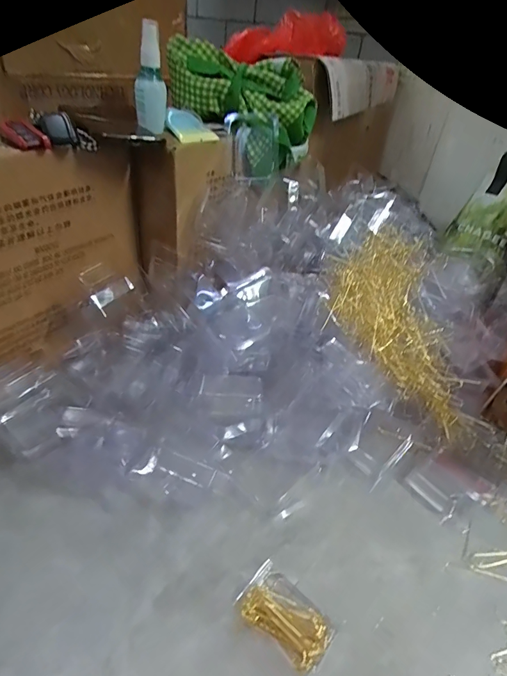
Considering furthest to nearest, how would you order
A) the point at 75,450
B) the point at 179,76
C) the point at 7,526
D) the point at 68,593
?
1. the point at 179,76
2. the point at 75,450
3. the point at 7,526
4. the point at 68,593

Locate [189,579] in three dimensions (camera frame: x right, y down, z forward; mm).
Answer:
(-57, 217, 362)

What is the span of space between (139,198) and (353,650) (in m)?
0.566

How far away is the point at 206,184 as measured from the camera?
0.576 meters

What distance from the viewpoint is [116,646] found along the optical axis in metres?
0.317

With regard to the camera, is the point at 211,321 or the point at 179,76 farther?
the point at 179,76

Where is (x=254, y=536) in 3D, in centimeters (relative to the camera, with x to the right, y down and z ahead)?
(0.1, 19.8, 40.1)

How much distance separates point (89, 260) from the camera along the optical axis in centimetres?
54.3

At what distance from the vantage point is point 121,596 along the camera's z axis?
1.135 ft

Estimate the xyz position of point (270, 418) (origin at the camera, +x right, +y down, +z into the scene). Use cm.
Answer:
(2.0, 9.3, 46.7)

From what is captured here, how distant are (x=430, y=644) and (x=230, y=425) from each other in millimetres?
267

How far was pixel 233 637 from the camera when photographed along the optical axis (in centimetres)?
32.9

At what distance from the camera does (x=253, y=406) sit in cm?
46.6

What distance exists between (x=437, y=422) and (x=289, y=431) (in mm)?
175

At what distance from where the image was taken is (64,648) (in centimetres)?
31.7

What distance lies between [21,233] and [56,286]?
8.1 cm

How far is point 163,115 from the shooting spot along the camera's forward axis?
0.539 m

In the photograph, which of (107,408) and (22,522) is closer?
(22,522)

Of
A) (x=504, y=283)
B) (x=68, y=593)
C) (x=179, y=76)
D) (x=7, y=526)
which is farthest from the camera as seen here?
(x=504, y=283)

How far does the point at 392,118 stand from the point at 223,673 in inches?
39.38

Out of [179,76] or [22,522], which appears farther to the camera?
[179,76]

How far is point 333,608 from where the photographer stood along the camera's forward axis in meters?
0.353

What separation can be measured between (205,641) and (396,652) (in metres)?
0.158
